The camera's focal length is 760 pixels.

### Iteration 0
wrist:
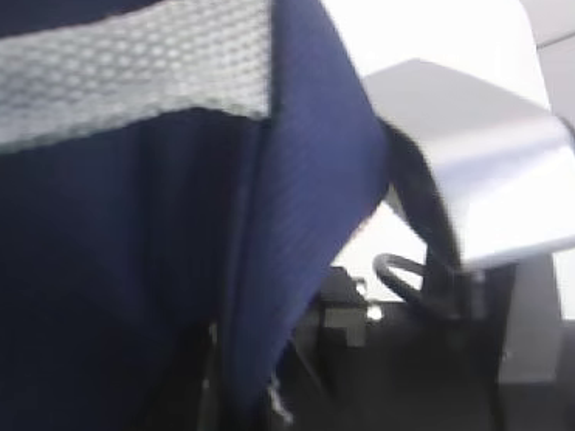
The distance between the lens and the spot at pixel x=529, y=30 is 84.8 cm.

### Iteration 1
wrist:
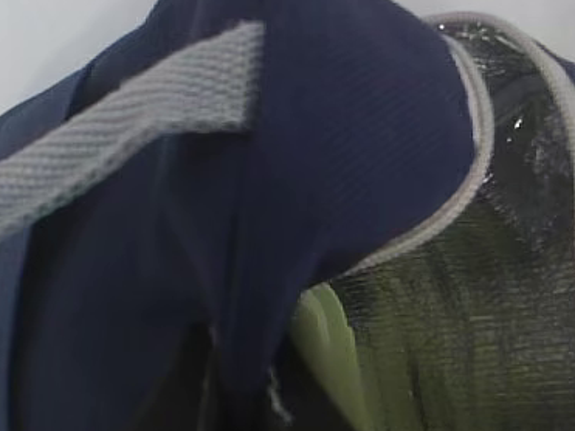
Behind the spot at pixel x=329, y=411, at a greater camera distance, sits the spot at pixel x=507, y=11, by 38.1 cm.
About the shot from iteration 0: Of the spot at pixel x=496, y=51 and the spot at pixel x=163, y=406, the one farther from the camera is the spot at pixel x=496, y=51.

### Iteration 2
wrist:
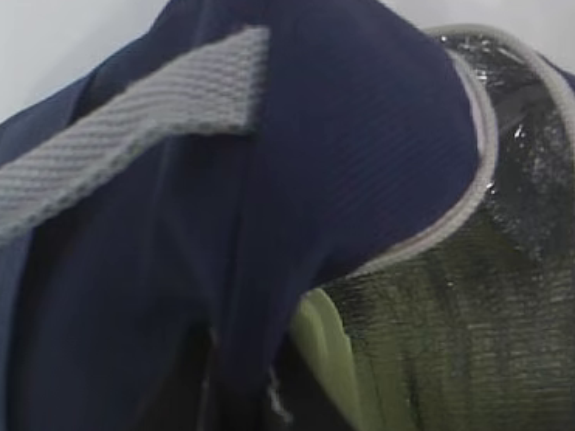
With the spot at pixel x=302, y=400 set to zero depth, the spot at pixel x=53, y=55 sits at 27.3 cm.
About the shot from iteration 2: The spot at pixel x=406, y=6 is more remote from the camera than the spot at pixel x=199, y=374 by 35.4 cm.
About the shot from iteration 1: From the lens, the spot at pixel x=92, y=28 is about 37.5 cm away.

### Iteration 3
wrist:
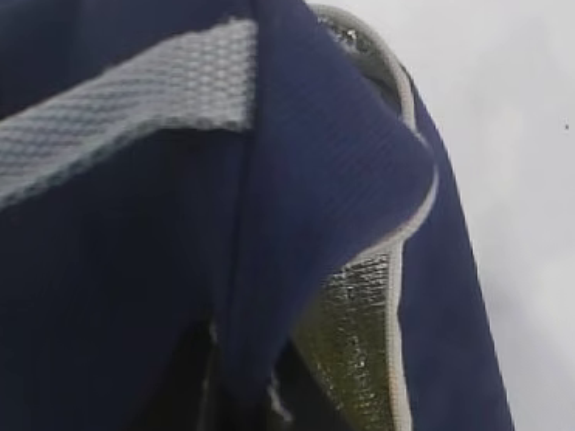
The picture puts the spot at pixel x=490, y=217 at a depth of 52.8 cm.
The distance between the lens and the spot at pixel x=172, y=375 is 9.8 cm.
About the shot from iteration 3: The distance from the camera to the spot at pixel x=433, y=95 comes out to 52.7 cm.
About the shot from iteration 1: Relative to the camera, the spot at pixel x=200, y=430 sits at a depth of 8.6 cm.
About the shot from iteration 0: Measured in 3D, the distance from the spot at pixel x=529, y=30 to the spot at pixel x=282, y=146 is 81.4 cm.
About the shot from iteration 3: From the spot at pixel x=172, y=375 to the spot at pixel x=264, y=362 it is 1.2 cm.
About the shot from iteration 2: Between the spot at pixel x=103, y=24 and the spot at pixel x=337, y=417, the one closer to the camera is the spot at pixel x=337, y=417.
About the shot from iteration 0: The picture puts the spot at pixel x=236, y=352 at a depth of 10.1 cm.
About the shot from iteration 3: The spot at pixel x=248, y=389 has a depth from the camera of 9.8 cm.
